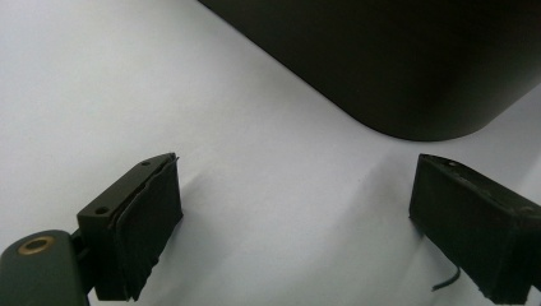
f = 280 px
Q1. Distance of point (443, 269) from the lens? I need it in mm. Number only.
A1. 89

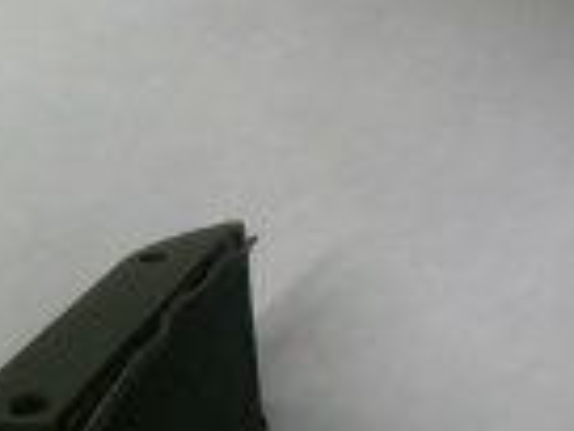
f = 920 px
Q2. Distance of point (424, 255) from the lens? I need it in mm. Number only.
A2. 109

